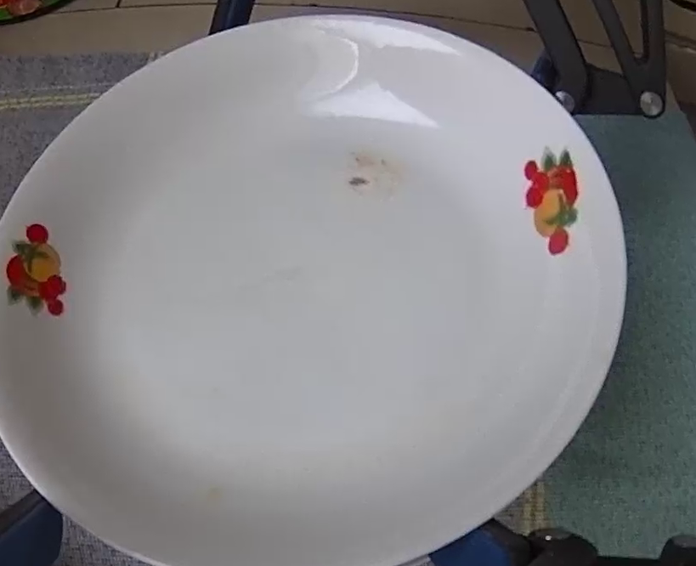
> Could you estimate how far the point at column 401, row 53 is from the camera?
Roughly 197 millimeters
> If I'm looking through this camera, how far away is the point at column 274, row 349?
Roughly 172 millimeters
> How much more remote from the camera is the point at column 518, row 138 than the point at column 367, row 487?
Roughly 39 millimeters
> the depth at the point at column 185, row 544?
Roughly 121 millimeters
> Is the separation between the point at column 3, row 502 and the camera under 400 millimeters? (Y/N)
Y
